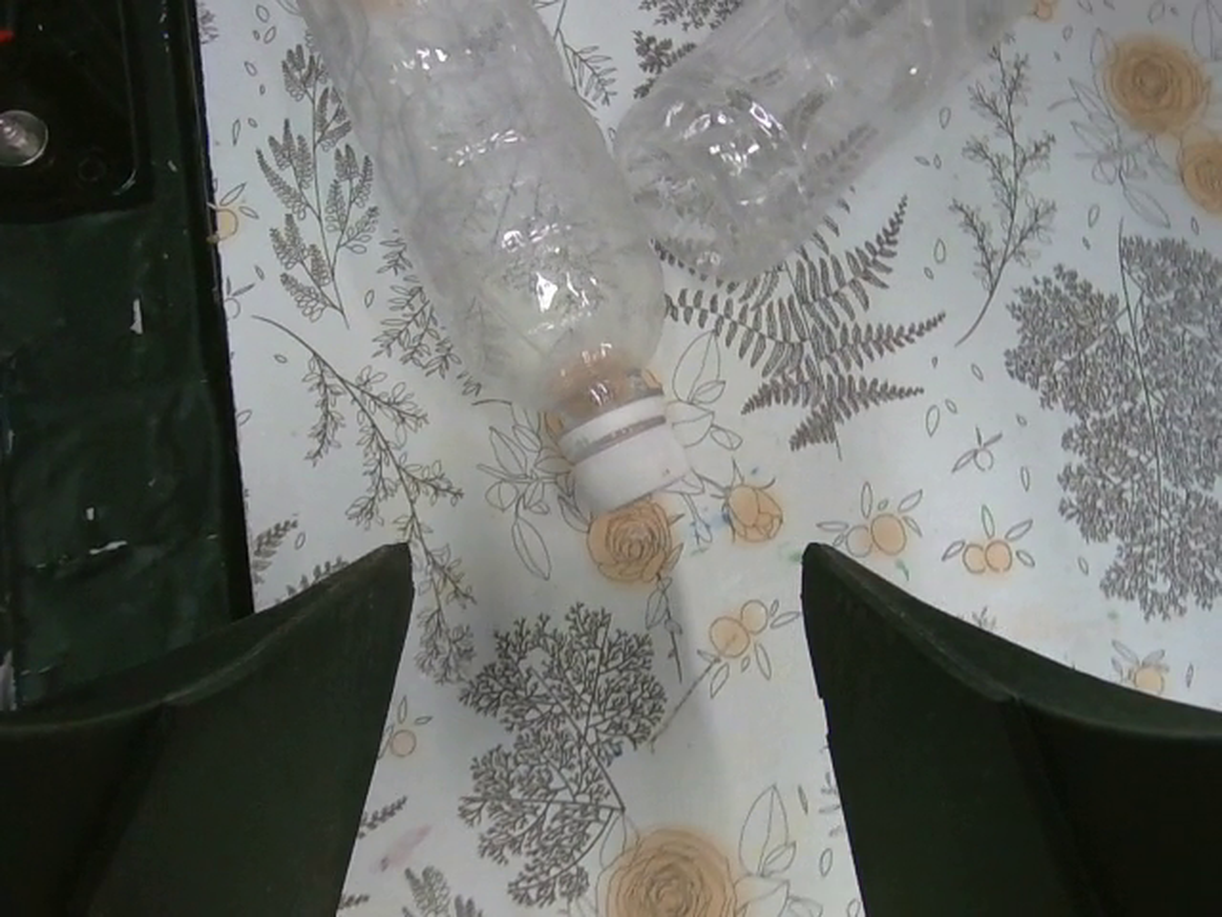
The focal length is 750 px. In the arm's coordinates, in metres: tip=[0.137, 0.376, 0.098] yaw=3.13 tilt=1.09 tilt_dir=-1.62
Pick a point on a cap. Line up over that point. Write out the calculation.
Cap: at (625, 453)
Going straight down, the gripper lands at: (588, 587)
Error right in the image: about 0.007 m
Error up in the image: about 0.031 m
Image right, in the arm's axes = (cos(yaw), sin(yaw)) = (cos(3.13), sin(3.13)) = (-1.000, 0.012)
Image up, in the arm's axes = (-sin(yaw), cos(yaw)) = (-0.012, -1.000)
Move = error right * image right + error up * image up = 0.007 * (-1.000, 0.012) + 0.031 * (-0.012, -1.000) = (-0.007, -0.031) m
New position = tip + move = (0.137, 0.376) + (-0.007, -0.031) = (0.130, 0.345) m
Distance to move = sqrt((-0.007)^2 + (-0.031)^2) = 0.032 m
Lined up already (within 0.02 m)? 0.032 >= 0.02, so no
